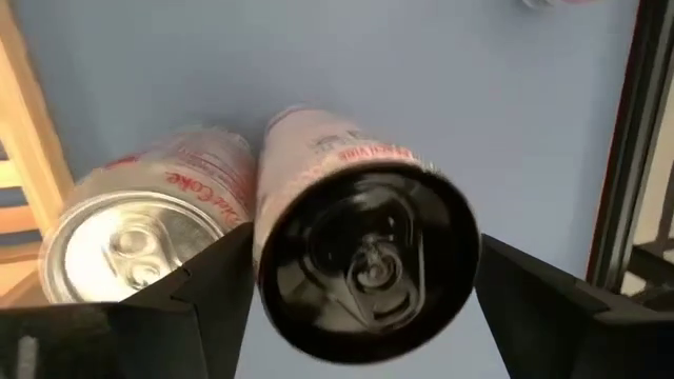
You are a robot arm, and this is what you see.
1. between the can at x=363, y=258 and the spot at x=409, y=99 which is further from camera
the spot at x=409, y=99
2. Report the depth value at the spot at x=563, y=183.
roughly 27.5 centimetres
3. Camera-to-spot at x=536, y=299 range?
roughly 7.3 centimetres
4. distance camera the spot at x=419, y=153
roughly 24.1 centimetres
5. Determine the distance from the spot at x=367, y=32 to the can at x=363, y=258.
roughly 17.1 centimetres
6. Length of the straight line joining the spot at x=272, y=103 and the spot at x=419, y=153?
roughly 10.6 centimetres
